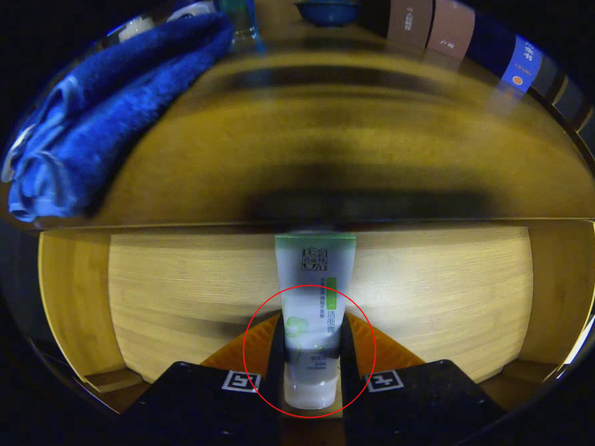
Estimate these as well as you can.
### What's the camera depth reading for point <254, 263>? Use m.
0.141 m

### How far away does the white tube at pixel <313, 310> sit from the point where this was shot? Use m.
0.110 m

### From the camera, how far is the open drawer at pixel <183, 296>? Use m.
0.148 m

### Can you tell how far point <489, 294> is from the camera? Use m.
0.128 m

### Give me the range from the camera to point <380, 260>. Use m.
0.142 m

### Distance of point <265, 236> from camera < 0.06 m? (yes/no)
No

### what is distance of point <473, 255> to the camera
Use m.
0.133 m

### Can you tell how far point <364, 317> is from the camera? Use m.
0.141 m

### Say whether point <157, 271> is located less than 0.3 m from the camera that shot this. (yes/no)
Yes

